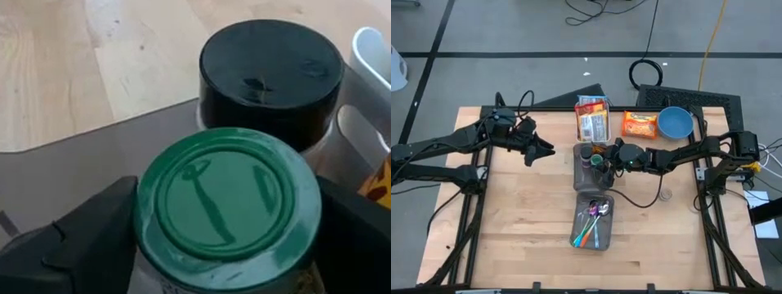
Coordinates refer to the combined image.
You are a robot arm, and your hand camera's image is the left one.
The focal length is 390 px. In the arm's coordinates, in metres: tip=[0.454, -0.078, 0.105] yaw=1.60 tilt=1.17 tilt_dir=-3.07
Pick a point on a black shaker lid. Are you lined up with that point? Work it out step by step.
Black shaker lid: at (268, 73)
Where the gripper would land if lowered straight down: (219, 191)
Gap right in the image: about 0.018 m
Gap up in the image: about 0.029 m
Image right, in the arm's axes = (cos(yaw), sin(yaw)) = (cos(1.60), sin(1.60)) = (-0.029, 1.000)
Image up, in the arm's axes = (-sin(yaw), cos(yaw)) = (-1.000, -0.029)
Move = gap right * image right + gap up * image up = 0.018 * (-0.029, 1.000) + 0.029 * (-1.000, -0.029) = (-0.030, 0.017) m
Target = tip + move = (0.454, -0.078) + (-0.030, 0.017) = (0.424, -0.061) m
Length of the move = sqrt((-0.030)^2 + 0.017^2) = 0.034 m
Lined up (within 0.02 m)? 0.034 >= 0.02, so no
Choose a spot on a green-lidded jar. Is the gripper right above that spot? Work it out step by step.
Green-lidded jar: at (229, 205)
Where the gripper would land if lowered straight down: (219, 191)
Gap right in the image: about 0.002 m
Gap up in the image: about -0.012 m
Image right, in the arm's axes = (cos(yaw), sin(yaw)) = (cos(1.60), sin(1.60)) = (-0.029, 1.000)
Image up, in the arm's axes = (-sin(yaw), cos(yaw)) = (-1.000, -0.029)
Move = gap right * image right + gap up * image up = 0.002 * (-0.029, 1.000) + (-0.012) * (-1.000, -0.029) = (0.012, 0.002) m
Target = tip + move = (0.454, -0.078) + (0.012, 0.002) = (0.466, -0.076) m
Length of the move = sqrt(0.012^2 + 0.002^2) = 0.012 m
Lined up (within 0.02 m)? 0.012 < 0.02, so yes
